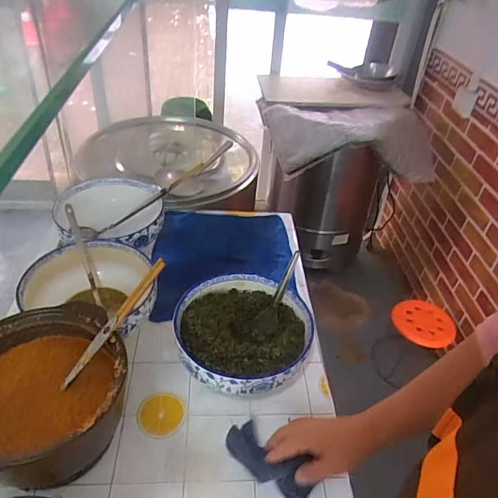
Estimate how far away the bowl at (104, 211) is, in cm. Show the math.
Endpoints: (53, 205), (163, 221)
True size ≈ 25.2 cm
Size in the image = √((163 − 53)² + (221 − 205)²) = 111 px
Focal length ≈ 430 px
Depth = focal length × true size ÷ size in the image = 430 × 25.2 ÷ 111 = 97.6 cm
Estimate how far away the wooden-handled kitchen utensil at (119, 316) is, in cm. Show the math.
Endpoints: (164, 261), (61, 388)
True size ≈ 23.5 cm
Size in the image = √((164 − 61)² + (388 − 261)²) = 164 px
Depth = focal length × true size ÷ size in the image = 430 × 23.5 ÷ 164 = 61.6 cm
